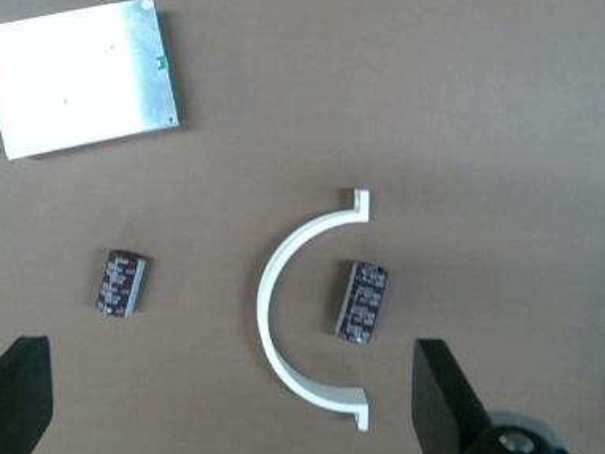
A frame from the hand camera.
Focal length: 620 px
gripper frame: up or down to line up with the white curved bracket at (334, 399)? You'd move down.
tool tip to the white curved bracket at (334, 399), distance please Around 37.8 centimetres, I'd say.
